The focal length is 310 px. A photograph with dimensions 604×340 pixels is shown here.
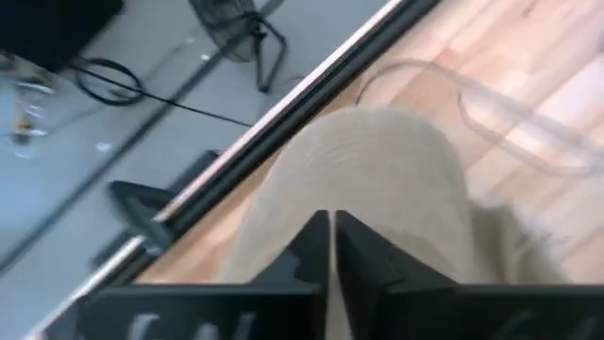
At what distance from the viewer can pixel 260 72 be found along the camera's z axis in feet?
4.293

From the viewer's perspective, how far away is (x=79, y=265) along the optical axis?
1452 millimetres

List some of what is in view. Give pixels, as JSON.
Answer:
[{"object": "hat", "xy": [377, 170]}, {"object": "crown", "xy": [354, 142]}]

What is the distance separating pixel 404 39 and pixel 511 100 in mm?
106

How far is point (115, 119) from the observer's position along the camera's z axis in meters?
1.574

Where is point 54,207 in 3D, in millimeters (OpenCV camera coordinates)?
(-1309, 179, 1579)

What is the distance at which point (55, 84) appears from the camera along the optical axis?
70.70 inches

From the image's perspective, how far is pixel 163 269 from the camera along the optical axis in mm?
308

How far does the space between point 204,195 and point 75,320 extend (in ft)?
0.582

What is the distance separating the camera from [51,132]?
1.714 metres

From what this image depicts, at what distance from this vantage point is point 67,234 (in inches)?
59.71

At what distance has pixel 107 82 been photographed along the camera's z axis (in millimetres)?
1512

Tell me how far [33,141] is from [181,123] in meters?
1.038

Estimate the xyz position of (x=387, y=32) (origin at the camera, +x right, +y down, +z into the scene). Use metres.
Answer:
(0.077, -0.130, 0.283)

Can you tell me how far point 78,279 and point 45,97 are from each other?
111.7 centimetres

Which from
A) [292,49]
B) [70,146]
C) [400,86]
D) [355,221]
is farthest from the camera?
[70,146]

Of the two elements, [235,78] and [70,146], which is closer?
[235,78]

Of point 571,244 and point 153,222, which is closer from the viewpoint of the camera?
point 571,244
